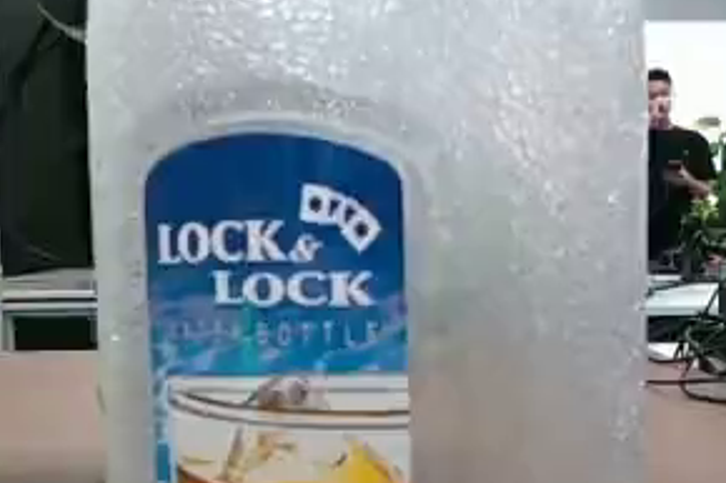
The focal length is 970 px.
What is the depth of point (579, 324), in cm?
13.6
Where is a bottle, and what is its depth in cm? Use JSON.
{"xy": [369, 31], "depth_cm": 12.1}
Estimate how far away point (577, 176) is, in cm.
13.4
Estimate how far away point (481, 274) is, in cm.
12.6
